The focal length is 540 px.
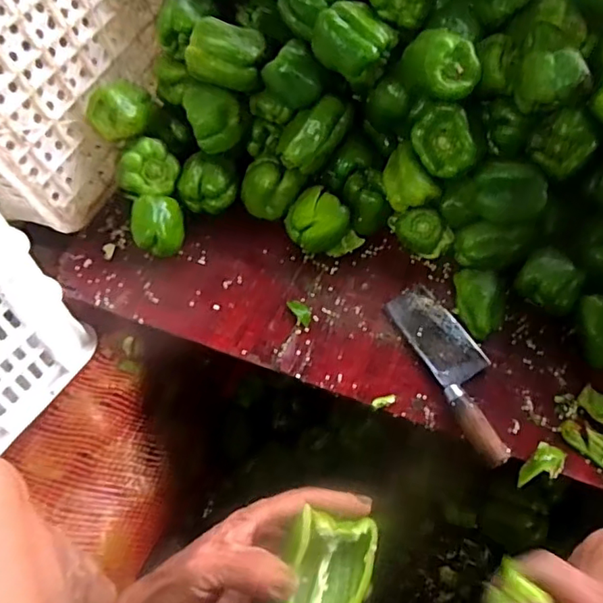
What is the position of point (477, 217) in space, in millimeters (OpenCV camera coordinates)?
(215, -102, 622)

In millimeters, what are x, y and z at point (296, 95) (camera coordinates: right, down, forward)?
(-1, -232, 604)

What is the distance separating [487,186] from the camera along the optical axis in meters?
0.57

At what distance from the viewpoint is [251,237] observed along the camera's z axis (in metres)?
0.69

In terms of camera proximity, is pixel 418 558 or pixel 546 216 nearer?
pixel 546 216

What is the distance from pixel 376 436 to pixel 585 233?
394 mm

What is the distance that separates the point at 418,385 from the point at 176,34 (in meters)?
0.50

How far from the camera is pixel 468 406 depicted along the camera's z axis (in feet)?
1.82

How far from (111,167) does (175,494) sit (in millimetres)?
423

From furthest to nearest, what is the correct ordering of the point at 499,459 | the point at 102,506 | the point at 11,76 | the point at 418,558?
the point at 418,558, the point at 102,506, the point at 11,76, the point at 499,459

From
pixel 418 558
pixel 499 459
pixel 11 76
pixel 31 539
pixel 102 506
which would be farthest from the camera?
pixel 418 558

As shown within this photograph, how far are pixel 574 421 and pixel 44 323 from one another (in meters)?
0.57

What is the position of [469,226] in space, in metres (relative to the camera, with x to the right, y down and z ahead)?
(0.206, -0.091, 0.626)

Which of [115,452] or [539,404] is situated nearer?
[539,404]

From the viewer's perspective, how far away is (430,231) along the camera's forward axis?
0.61 metres

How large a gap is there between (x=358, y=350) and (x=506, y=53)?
37.7 centimetres

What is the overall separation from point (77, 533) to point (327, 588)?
368mm

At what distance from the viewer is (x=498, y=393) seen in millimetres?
581

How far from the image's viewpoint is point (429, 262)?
661 mm

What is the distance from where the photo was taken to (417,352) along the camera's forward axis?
0.60 meters

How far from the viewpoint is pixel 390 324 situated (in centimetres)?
62.6

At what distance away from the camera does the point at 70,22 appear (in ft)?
2.11

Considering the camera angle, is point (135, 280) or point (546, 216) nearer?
point (546, 216)
